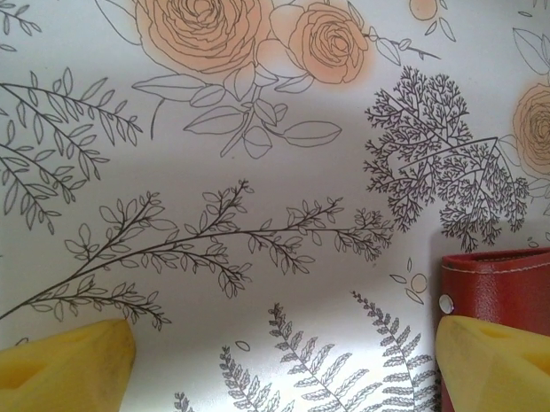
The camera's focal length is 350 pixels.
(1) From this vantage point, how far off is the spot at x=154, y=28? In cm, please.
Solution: 9.6 cm
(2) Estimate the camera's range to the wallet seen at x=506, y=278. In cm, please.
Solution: 11.3 cm
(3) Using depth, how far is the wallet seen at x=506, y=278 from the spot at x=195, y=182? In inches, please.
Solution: 4.1 in
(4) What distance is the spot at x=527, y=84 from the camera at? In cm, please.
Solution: 14.3 cm
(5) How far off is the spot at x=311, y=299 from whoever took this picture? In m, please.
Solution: 0.113 m
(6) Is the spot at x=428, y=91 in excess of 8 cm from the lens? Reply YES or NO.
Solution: YES
